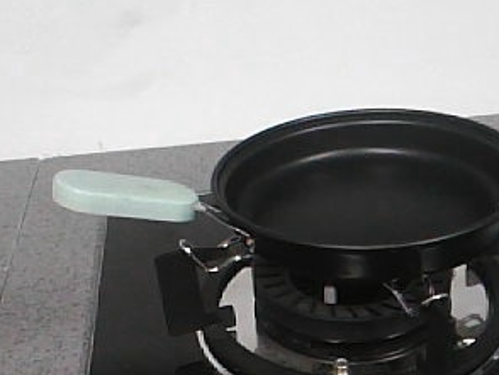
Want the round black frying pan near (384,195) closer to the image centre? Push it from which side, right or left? right
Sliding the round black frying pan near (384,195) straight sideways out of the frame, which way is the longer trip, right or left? left
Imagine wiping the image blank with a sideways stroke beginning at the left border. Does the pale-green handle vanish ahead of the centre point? yes
